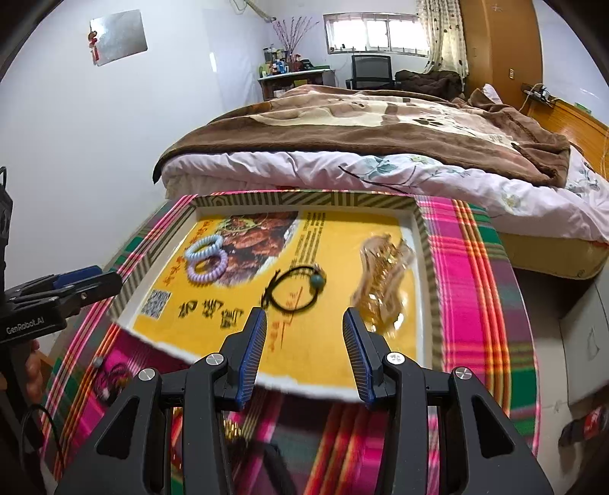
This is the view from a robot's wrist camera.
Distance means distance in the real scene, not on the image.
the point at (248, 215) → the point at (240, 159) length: 38.9 cm
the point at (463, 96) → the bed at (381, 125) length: 188.5 cm
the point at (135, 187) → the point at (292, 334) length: 147.2 cm
